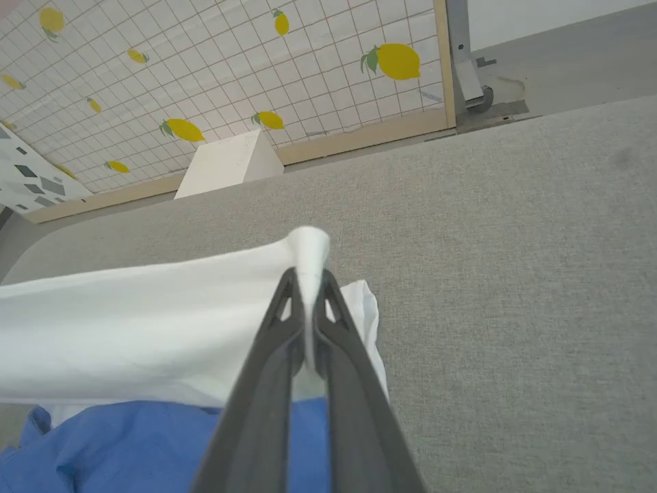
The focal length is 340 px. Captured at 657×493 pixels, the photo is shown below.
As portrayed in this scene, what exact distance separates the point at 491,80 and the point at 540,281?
857mm

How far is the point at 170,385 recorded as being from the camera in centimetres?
13.7

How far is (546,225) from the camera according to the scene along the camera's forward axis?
0.24 m

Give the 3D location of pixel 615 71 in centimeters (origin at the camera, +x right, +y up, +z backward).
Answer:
(63.3, 38.7, -77.6)

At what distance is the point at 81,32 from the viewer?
0.71 metres

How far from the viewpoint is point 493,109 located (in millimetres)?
836

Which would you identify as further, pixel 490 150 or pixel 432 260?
pixel 490 150

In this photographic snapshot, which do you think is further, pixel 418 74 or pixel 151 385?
pixel 418 74

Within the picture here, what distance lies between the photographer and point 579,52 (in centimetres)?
84.0

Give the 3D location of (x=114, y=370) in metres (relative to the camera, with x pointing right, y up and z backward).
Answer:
(-0.093, -0.055, -0.138)

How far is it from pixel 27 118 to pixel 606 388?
138.7cm

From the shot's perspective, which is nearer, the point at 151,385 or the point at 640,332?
the point at 151,385

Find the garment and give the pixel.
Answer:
[97, 329]

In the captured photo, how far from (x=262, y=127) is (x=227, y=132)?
109 mm

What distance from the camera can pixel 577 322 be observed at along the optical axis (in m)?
0.20

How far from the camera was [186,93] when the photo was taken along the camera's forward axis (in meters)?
0.83

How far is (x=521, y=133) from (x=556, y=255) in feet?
0.44

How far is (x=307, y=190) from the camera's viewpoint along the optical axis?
35.0 centimetres
